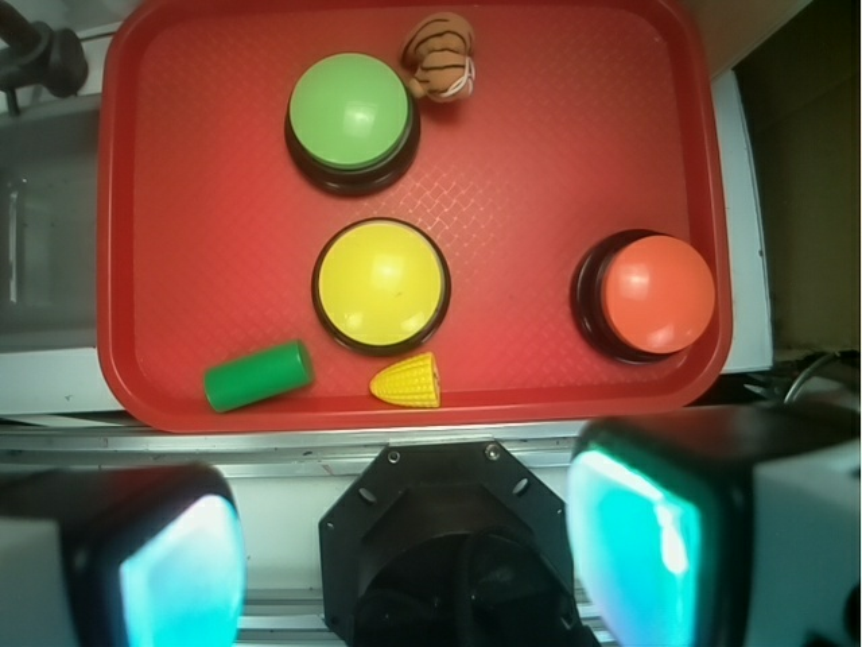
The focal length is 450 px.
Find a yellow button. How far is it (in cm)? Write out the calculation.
Position in the image: (381, 285)
Opposite edges: (313, 287), (450, 287)
Apparent span = 450 - 313 = 137 px
True span: about 8.4 cm
Distance from the camera = focal length * true span / apparent span = 450 * 8.4 / 137 = 27.6 cm
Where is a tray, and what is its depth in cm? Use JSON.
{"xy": [162, 202], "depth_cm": 29.4}
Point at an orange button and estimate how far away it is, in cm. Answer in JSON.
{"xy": [657, 293], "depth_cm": 26.5}
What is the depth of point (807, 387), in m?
0.277
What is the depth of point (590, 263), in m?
0.287
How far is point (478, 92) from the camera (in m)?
0.304
